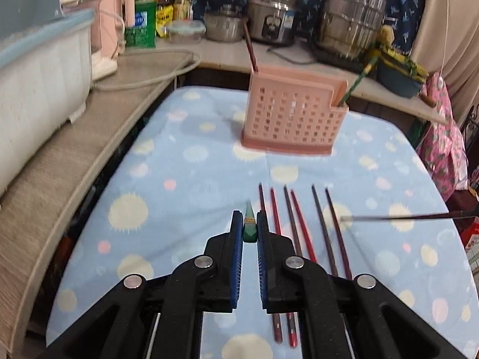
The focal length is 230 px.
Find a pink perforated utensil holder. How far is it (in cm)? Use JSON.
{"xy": [293, 113], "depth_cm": 38.7}
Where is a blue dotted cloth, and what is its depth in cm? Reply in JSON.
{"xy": [174, 193], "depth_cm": 33.1}
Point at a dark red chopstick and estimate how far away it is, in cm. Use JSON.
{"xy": [277, 326], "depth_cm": 20.8}
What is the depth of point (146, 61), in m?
0.55
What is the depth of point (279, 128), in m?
0.41
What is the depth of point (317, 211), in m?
0.34
